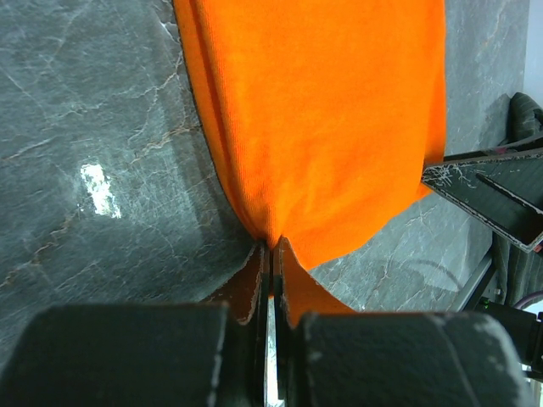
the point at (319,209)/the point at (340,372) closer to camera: point at (340,372)
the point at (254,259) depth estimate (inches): 4
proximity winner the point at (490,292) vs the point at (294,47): point at (294,47)
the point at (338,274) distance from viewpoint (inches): 8
